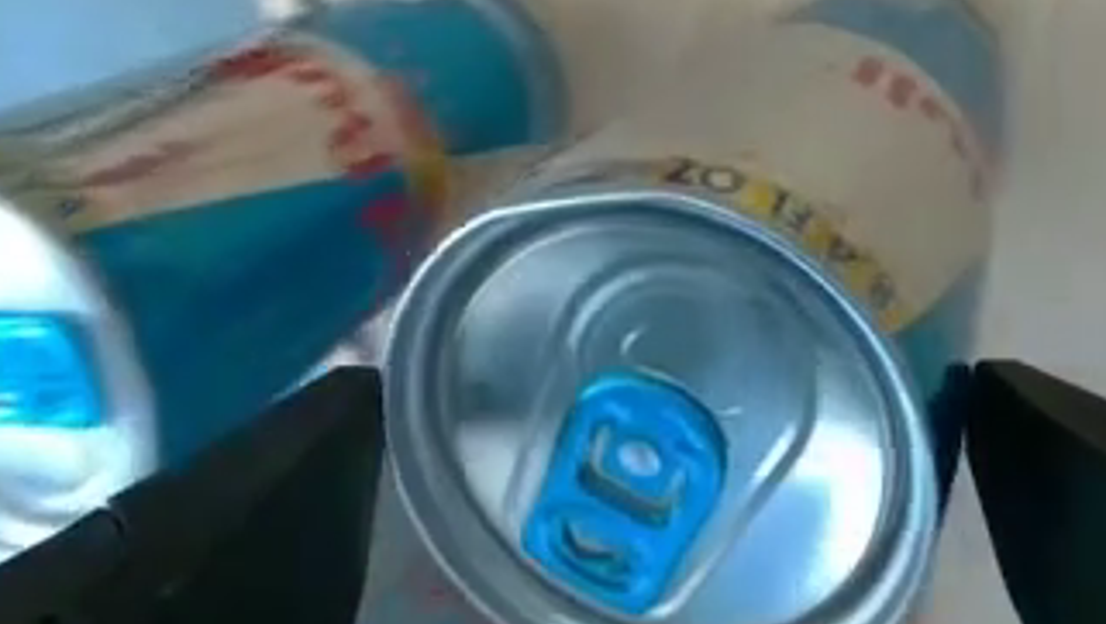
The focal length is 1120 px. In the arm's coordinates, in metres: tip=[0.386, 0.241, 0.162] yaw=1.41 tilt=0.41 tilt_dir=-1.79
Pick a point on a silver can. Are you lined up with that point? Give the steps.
Silver can: pixel (646, 456)
Where the gripper would land: (685, 418)
Offset right in the image ≈ -0.001 m
Offset up in the image ≈ 0.001 m
Image right, in the arm's axes = (cos(yaw), sin(yaw)) = (cos(1.41), sin(1.41)) = (0.160, 0.987)
Image up, in the arm's axes = (-sin(yaw), cos(yaw)) = (-0.987, 0.160)
Move = offset right × image right + offset up × image up = -0.001 × (0.160, 0.987) + 0.001 × (-0.987, 0.160) = (-0.001, -0.001) m
Target = tip + move = (0.386, 0.241) + (-0.001, -0.001) = (0.385, 0.240) m
Length of the move = √((-0.001)² + (-0.001)²) = 0.001 m
Lined up (within 0.02 m)? 0.001 < 0.02, so yes
